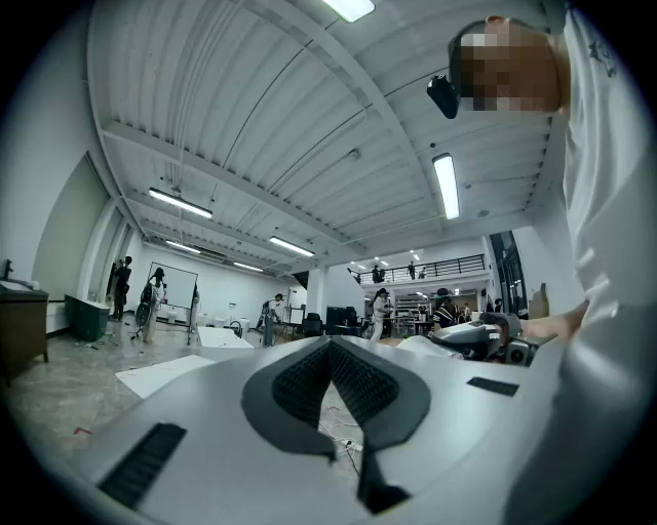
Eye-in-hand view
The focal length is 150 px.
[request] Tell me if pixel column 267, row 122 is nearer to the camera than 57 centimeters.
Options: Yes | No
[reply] No
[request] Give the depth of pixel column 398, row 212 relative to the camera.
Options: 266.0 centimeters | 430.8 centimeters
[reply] 266.0 centimeters
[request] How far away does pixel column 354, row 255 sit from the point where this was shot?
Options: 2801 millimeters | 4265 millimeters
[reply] 4265 millimeters
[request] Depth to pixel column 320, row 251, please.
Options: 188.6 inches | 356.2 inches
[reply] 188.6 inches
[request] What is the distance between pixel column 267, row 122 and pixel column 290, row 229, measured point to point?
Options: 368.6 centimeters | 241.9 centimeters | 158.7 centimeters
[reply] 241.9 centimeters
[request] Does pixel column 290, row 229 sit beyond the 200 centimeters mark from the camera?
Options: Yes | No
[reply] Yes
